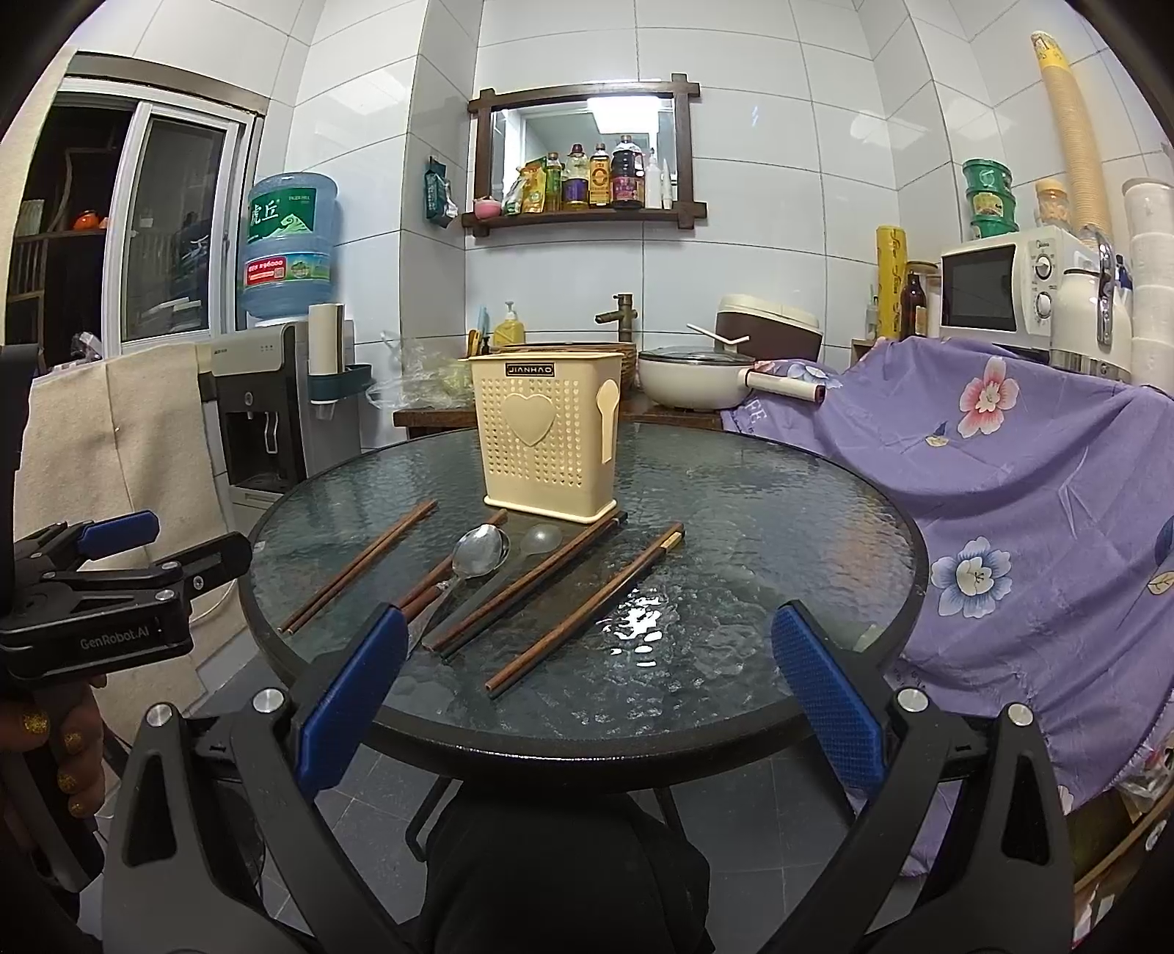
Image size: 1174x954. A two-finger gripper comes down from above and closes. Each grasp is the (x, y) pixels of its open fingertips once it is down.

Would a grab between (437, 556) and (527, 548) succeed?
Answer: Yes

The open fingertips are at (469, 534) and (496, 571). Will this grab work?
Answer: No

